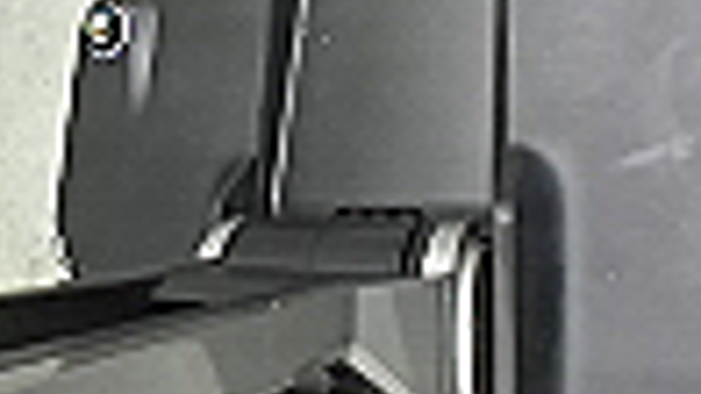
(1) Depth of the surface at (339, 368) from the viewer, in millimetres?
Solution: 304 mm
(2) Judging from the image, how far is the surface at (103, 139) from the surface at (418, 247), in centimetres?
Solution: 35.8 cm
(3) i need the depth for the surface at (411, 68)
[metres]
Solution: 0.514 m
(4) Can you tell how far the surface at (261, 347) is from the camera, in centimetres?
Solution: 22.2 cm
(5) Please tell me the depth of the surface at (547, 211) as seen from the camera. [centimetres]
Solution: 41.5 cm
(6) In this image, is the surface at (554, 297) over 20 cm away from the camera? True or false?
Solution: True
